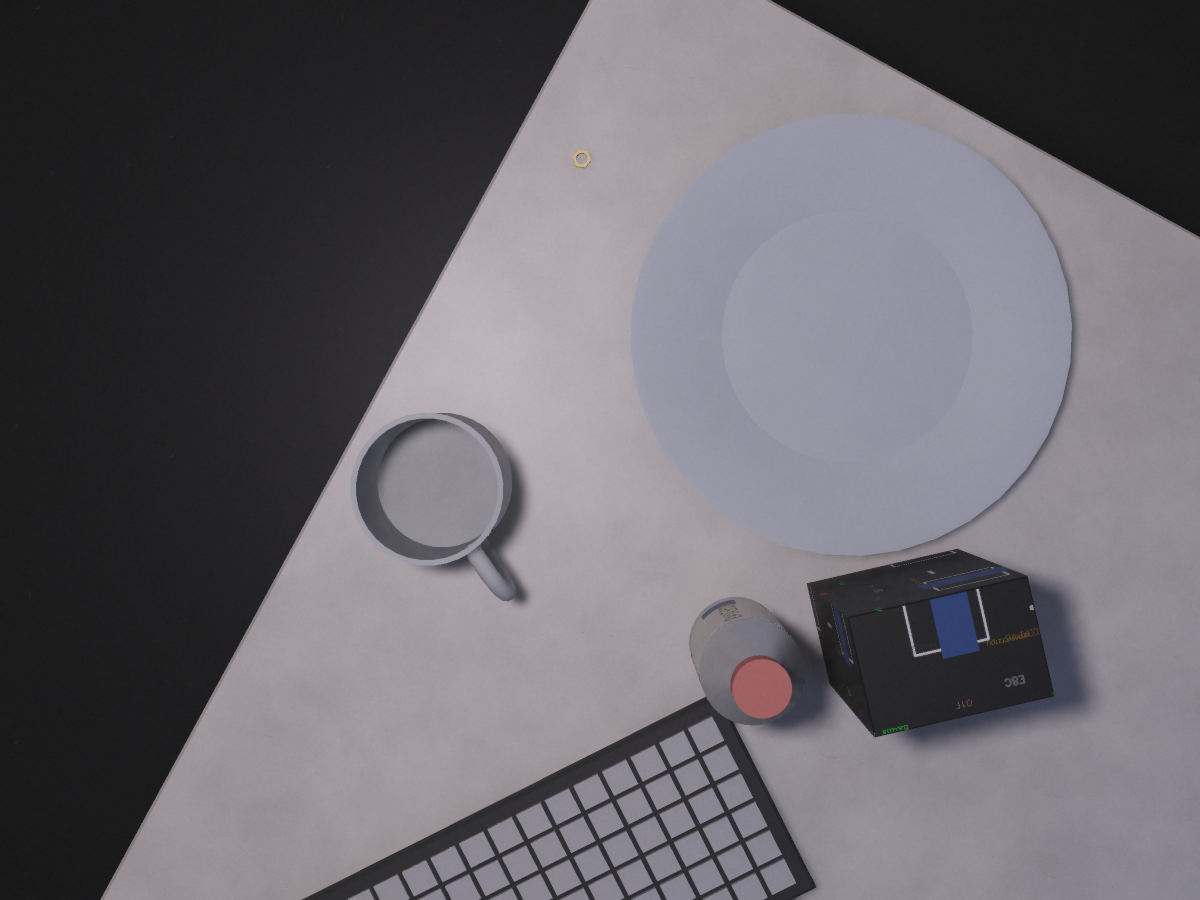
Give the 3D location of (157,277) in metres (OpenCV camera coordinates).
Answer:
(-0.448, -0.175, 1.609)

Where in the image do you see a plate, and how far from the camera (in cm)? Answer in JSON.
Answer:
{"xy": [851, 334], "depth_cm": 94.8}

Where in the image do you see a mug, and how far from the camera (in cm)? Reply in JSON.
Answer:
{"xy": [435, 493], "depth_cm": 95.1}

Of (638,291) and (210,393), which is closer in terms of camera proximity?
(638,291)

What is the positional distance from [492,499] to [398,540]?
66 mm

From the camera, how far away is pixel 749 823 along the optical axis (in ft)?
3.09

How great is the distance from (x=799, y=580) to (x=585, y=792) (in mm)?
179

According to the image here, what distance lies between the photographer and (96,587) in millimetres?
1617

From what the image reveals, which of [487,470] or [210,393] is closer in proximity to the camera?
[487,470]

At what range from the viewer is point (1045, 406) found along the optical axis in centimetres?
93.6

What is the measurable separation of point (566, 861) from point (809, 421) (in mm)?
299

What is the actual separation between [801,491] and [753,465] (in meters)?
0.03

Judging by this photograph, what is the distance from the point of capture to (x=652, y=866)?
0.94 meters

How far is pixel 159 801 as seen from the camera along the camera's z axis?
95.9 centimetres

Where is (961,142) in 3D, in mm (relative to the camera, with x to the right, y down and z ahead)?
(216, -184, 949)

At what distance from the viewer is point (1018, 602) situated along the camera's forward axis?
797 mm

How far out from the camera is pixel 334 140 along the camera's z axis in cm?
160.6

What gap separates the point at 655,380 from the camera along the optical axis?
36.89 inches
